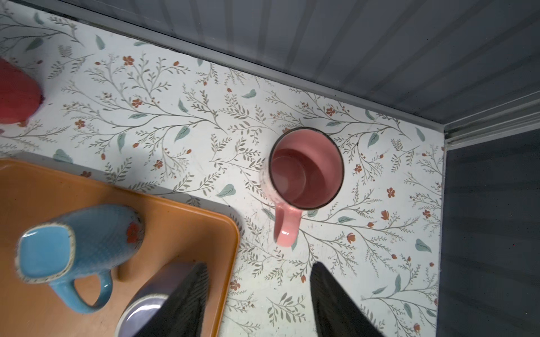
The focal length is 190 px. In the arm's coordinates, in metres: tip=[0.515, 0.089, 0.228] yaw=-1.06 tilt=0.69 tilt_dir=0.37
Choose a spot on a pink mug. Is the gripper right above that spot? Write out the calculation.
Pink mug: pixel (302, 172)
Going straight down, the gripper lands at: (243, 227)
Offset right in the image ≈ 0.097 m
Offset up in the image ≈ 0.082 m
Image right, in the arm's axes = (cos(yaw), sin(yaw)) = (cos(-1.06), sin(-1.06)) = (0.489, -0.872)
Image up, in the arm's axes = (-sin(yaw), cos(yaw)) = (0.872, 0.489)
Move = offset right × image right + offset up × image up = 0.097 × (0.489, -0.872) + 0.082 × (0.872, 0.489) = (0.119, -0.044) m
Goal = tip + move = (0.515, 0.089) + (0.119, -0.044) = (0.634, 0.045) m
Distance to move = √(0.119² + (-0.044)²) = 0.127 m
Lined up (within 0.02 m)? 0.127 ≥ 0.02, so no
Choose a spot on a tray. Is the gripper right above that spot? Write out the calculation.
Tray: pixel (190, 234)
Going straight down, the gripper lands at: (243, 227)
Offset right in the image ≈ -0.081 m
Offset up in the image ≈ -0.008 m
Image right, in the arm's axes = (cos(yaw), sin(yaw)) = (cos(-1.06), sin(-1.06)) = (0.489, -0.872)
Image up, in the arm's axes = (-sin(yaw), cos(yaw)) = (0.872, 0.489)
Move = offset right × image right + offset up × image up = -0.081 × (0.489, -0.872) + (-0.008) × (0.872, 0.489) = (-0.047, 0.067) m
Goal = tip + move = (0.515, 0.089) + (-0.047, 0.067) = (0.468, 0.156) m
Distance to move = √((-0.047)² + 0.067²) = 0.082 m
Lined up (within 0.02 m)? 0.082 ≥ 0.02, so no
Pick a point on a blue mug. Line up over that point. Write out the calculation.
Blue mug: pixel (74, 247)
Going straight down, the gripper lands at: (243, 227)
Offset right in the image ≈ -0.167 m
Offset up in the image ≈ -0.005 m
Image right, in the arm's axes = (cos(yaw), sin(yaw)) = (cos(-1.06), sin(-1.06)) = (0.489, -0.872)
Image up, in the arm's axes = (-sin(yaw), cos(yaw)) = (0.872, 0.489)
Move = offset right × image right + offset up × image up = -0.167 × (0.489, -0.872) + (-0.005) × (0.872, 0.489) = (-0.086, 0.143) m
Goal = tip + move = (0.515, 0.089) + (-0.086, 0.143) = (0.429, 0.232) m
Distance to move = √((-0.086)² + 0.143²) = 0.167 m
Lined up before the move (within 0.02 m)? 0.167 ≥ 0.02, so no
